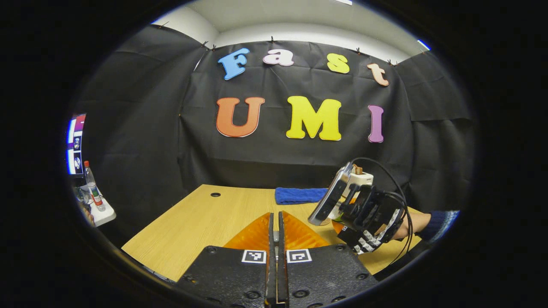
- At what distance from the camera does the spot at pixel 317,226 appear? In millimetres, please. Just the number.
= 401
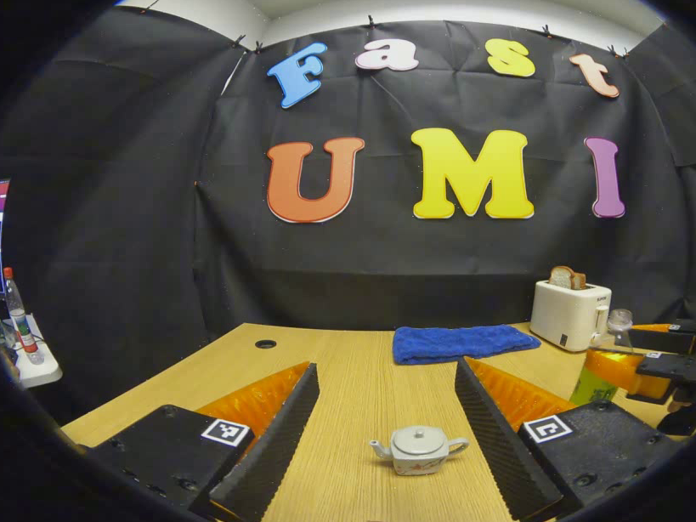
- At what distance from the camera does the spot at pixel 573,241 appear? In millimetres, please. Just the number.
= 562
